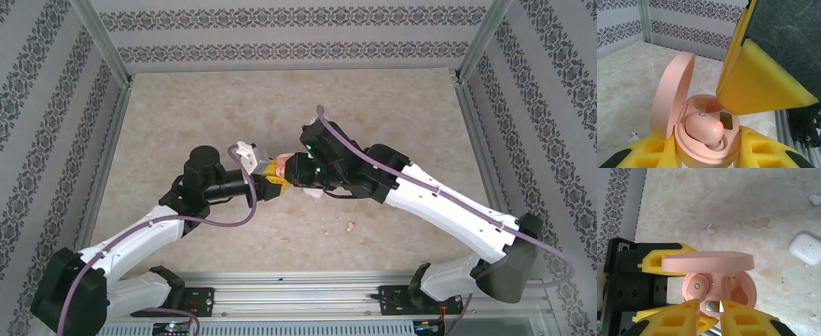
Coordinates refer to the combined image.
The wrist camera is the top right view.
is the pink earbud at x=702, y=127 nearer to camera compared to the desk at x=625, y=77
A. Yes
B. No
A
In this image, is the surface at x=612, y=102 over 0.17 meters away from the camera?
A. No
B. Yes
B
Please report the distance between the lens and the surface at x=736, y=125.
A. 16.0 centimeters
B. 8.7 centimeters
B
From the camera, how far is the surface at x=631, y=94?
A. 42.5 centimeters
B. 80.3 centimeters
A
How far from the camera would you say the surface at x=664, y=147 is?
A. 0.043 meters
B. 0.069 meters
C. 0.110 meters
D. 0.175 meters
B
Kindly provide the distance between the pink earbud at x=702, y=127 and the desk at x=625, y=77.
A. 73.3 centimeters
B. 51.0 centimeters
B
